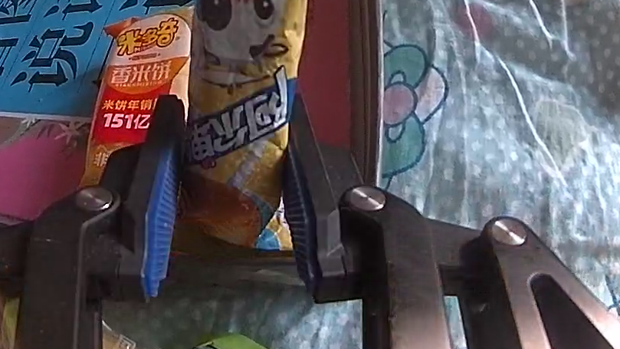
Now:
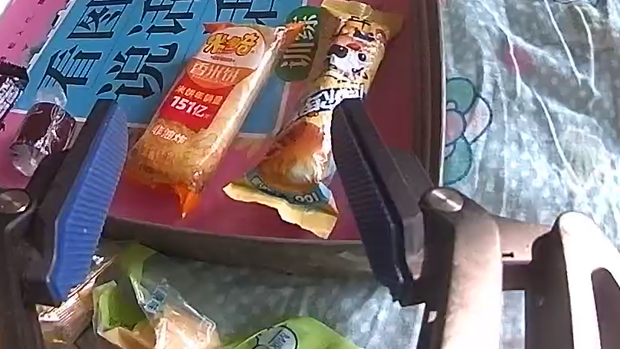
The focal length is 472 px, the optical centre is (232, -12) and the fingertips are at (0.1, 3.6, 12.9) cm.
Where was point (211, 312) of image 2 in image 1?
[131, 330]
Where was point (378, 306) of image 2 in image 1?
[318, 322]
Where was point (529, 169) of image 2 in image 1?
[494, 151]
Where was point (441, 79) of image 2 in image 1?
[378, 49]
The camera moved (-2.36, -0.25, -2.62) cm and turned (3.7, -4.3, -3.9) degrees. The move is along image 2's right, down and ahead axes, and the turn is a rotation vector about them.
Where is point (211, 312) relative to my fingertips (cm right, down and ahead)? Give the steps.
Same point in image 1: (131, 330)
Lens distortion: too large to triangulate
Depth: about 14.5 cm
Right of the camera: about -0.8 cm
Down from the camera: about 12.1 cm
From the fingertips = (right, down, depth) - fingertips = (-0.8, 12.1, 14.5) - (0.1, 3.6, 12.9) = (-0.9, 8.5, 1.6) cm
Is that point where the fingertips would close? no
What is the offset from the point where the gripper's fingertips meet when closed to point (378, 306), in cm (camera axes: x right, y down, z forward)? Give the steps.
Same point in image 1: (318, 322)
Lens distortion: too large to triangulate
Depth: about 13.0 cm
Right of the camera: about 5.0 cm
Down from the camera: about 11.0 cm
From the fingertips = (right, down, depth) - fingertips = (5.0, 11.0, 13.0) - (0.1, 3.6, 12.9) = (4.9, 7.4, 0.1) cm
Is that point where the fingertips would close? no
